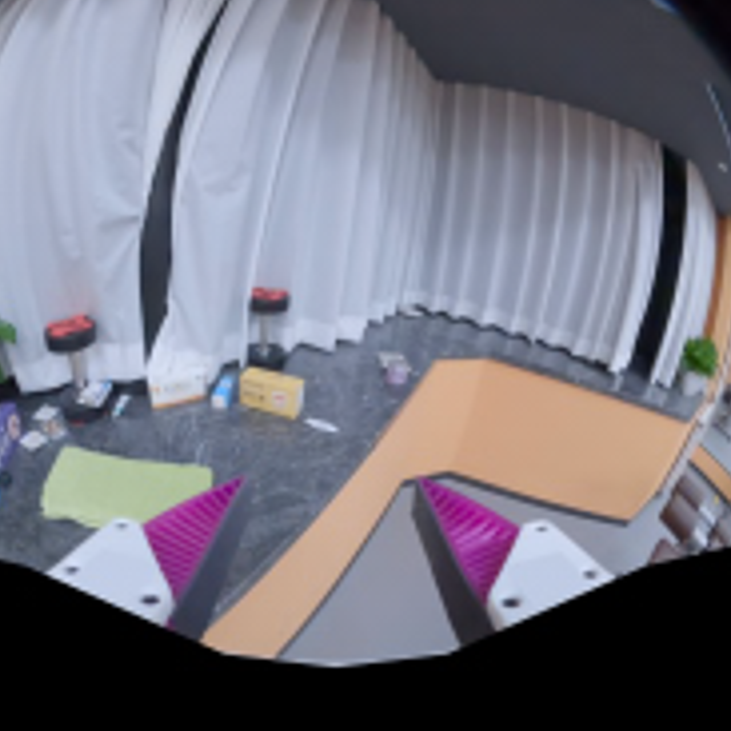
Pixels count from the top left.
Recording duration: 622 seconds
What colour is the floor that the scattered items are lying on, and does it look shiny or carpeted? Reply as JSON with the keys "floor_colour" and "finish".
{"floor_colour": "dark grey", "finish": "shiny"}
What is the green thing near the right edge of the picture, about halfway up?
A potted plant
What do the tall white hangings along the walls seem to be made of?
They seem to be made of fabric.
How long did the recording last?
The recording lasted 622 seconds.
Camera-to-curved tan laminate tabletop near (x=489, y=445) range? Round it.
around 1.97 m
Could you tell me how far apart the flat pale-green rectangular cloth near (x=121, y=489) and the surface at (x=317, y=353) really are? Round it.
around 0.93 m
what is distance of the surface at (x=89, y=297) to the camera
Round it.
around 0.68 m
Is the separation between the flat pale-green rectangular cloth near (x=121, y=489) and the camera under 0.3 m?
no
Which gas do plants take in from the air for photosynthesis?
Carbon dioxide
